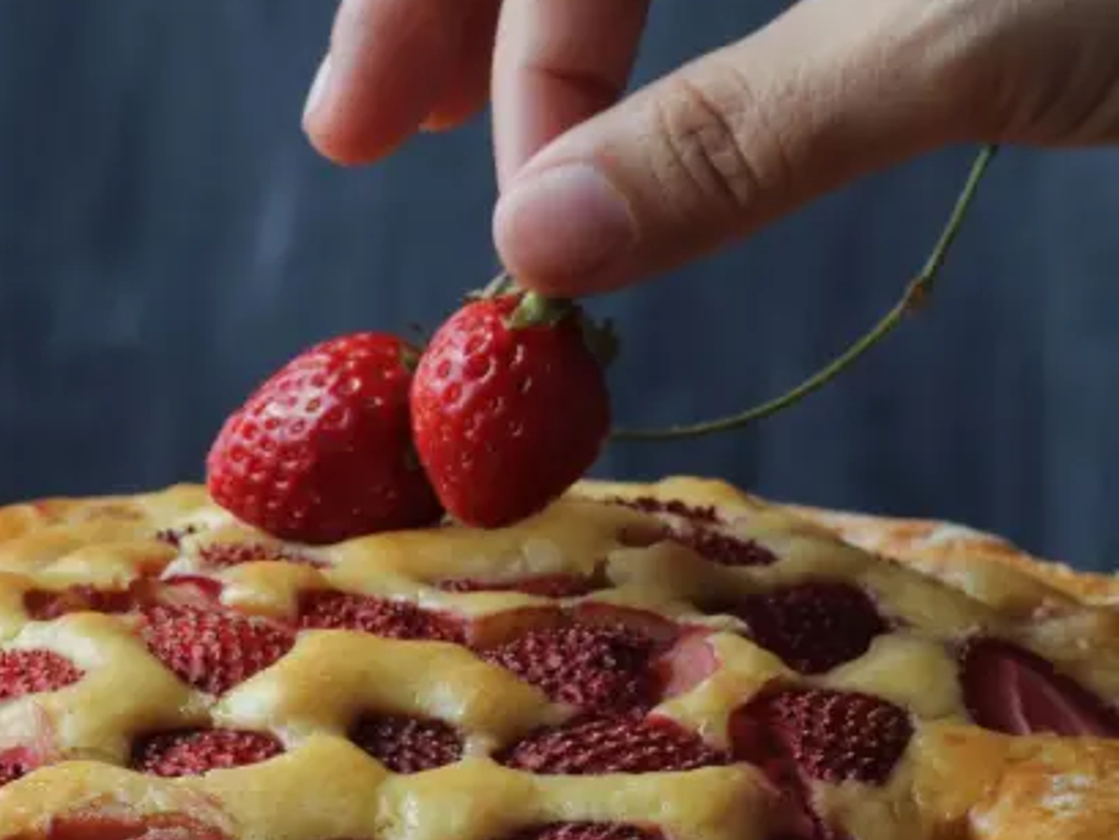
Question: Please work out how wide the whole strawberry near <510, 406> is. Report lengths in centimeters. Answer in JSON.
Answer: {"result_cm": 2.6}

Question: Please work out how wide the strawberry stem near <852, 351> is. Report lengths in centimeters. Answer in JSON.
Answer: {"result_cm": 0.2}

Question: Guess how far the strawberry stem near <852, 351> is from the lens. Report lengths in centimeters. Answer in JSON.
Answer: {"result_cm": 49.3}

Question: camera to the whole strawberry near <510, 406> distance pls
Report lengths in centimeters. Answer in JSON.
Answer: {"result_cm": 47.1}

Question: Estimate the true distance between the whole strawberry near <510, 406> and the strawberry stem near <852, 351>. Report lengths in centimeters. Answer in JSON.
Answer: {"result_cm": 5.3}

